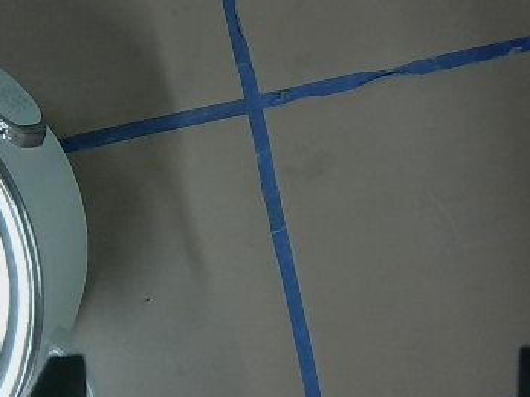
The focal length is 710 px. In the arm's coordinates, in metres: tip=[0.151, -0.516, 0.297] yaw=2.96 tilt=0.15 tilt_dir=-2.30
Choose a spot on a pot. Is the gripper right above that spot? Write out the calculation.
Pot: pixel (51, 231)
Spot straight below the gripper: (230, 207)
Offset right in the picture ≈ -0.094 m
Offset up in the picture ≈ 0.003 m
Picture right, in the arm's axes = (cos(yaw), sin(yaw)) = (cos(2.96), sin(2.96)) = (-0.984, 0.181)
Picture up, in the arm's axes = (-sin(yaw), cos(yaw)) = (-0.181, -0.984)
Move = offset right × picture right + offset up × picture up = -0.094 × (-0.984, 0.181) + 0.003 × (-0.181, -0.984) = (0.092, -0.020) m
New position = tip + move = (0.151, -0.516) + (0.092, -0.020) = (0.243, -0.536) m
Distance to move = √(0.092² + (-0.020)²) = 0.094 m
Lined up (within 0.02 m)? 0.094 ≥ 0.02, so no
